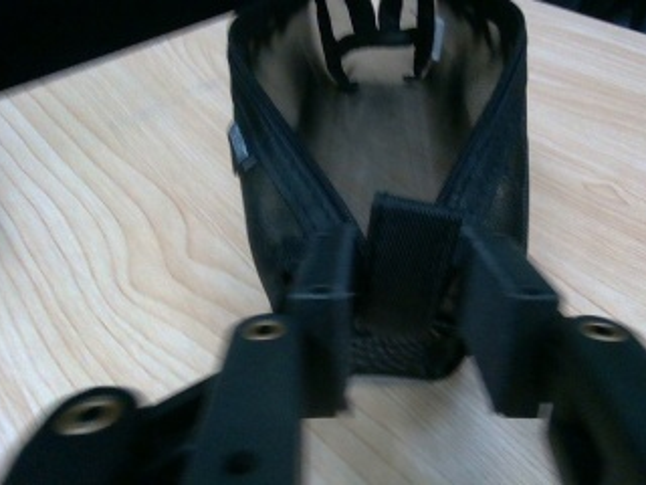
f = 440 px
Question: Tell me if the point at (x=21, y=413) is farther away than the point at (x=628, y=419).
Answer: yes

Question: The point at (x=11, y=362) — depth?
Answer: approximately 168 millimetres

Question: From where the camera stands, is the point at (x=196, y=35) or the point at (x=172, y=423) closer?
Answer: the point at (x=172, y=423)

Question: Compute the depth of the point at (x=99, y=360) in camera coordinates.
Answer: approximately 165 millimetres

